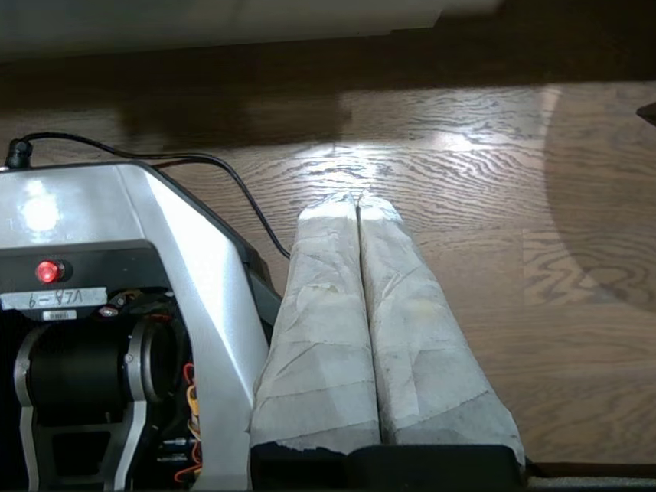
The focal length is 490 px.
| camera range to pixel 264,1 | 0.637 m |
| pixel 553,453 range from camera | 0.816 m |
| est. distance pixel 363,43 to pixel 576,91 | 0.351 m |
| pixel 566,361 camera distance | 0.808 m |
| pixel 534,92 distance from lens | 0.791 m |
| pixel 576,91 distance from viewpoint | 0.790 m |
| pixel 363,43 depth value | 0.792 m |
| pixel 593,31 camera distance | 0.785 m |
